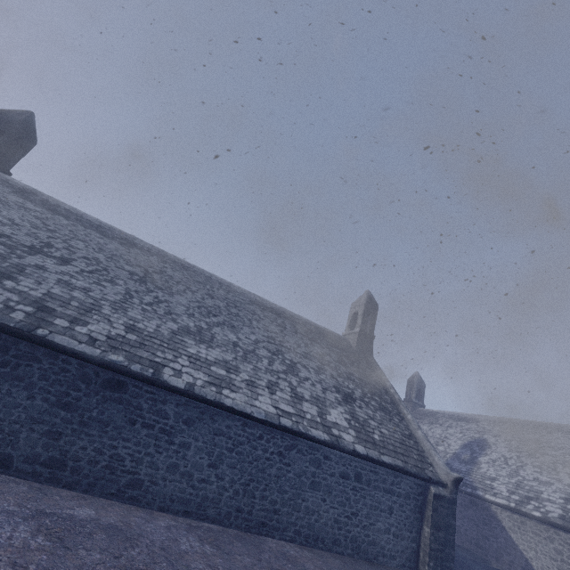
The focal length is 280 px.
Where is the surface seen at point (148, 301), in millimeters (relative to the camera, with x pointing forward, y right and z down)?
(10922, -5239, 631)

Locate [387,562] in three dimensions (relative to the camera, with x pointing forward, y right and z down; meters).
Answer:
(9.36, 3.38, 9.11)

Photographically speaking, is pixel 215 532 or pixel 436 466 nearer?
pixel 215 532

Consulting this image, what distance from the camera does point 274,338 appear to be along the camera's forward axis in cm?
1364

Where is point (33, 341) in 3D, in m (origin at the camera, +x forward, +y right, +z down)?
(7.16, -6.32, 1.42)

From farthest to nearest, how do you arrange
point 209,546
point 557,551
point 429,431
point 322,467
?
1. point 429,431
2. point 557,551
3. point 322,467
4. point 209,546

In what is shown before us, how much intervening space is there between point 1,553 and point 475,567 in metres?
18.1

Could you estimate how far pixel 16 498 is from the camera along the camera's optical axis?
569cm

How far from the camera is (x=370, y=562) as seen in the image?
9.10 metres

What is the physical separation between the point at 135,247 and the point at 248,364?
899cm

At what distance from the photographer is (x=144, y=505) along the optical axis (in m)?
7.26

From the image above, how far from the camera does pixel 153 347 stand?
9.02 meters

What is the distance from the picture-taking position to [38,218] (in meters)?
12.3

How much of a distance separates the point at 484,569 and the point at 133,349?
1860 centimetres

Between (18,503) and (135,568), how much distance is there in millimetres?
2775

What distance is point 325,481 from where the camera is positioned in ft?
30.5

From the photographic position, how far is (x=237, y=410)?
28.3 ft

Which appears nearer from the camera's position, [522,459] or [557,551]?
[557,551]

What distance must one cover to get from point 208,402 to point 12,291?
6.33 m

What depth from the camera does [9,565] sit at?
4004 mm

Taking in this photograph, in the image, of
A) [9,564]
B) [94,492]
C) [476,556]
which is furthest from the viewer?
[476,556]

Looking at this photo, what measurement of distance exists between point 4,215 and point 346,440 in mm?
15532

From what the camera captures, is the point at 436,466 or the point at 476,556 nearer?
the point at 436,466
